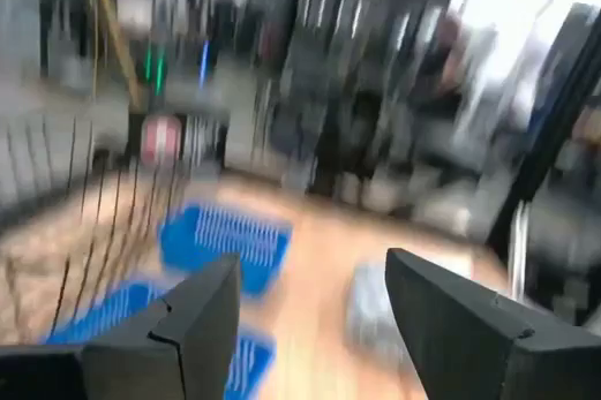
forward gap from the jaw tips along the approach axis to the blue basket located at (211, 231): 376 millimeters
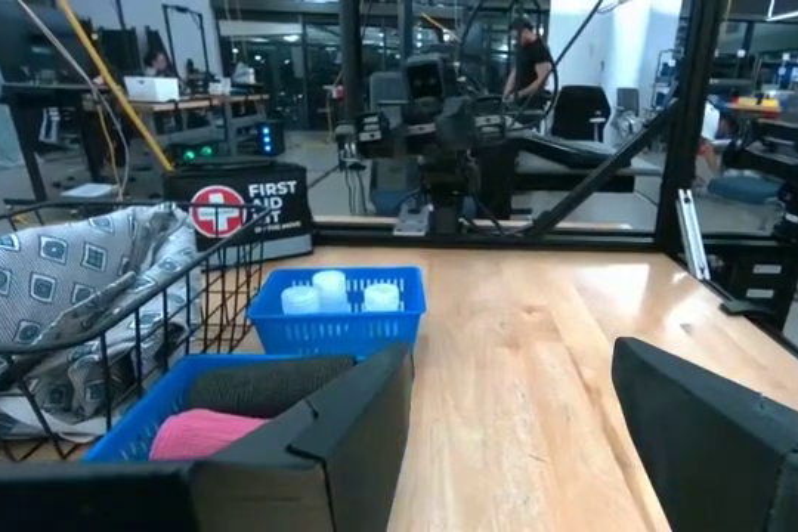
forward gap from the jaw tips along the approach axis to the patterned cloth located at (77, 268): 229 millimeters
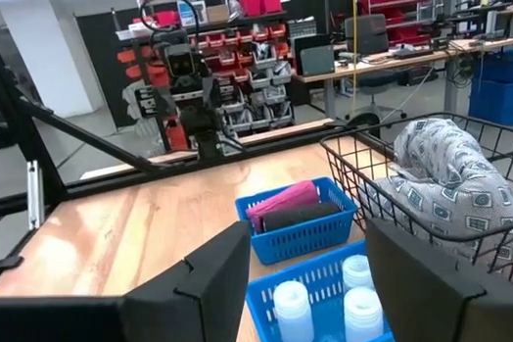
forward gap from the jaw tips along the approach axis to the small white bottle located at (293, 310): 136 millimeters
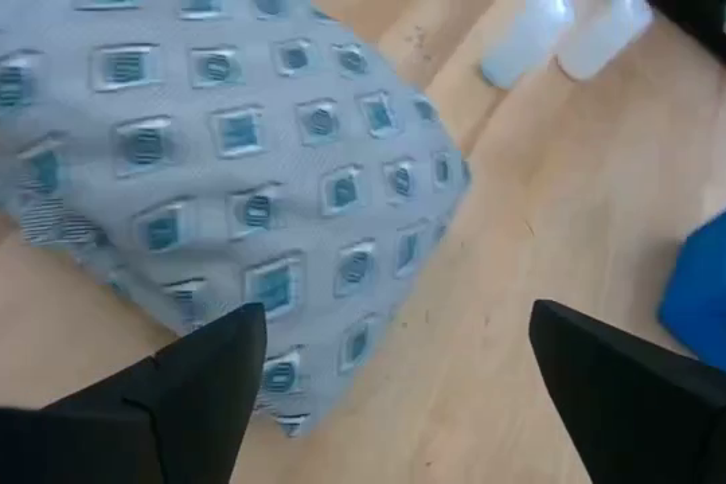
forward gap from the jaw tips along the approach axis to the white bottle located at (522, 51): 231 millimeters
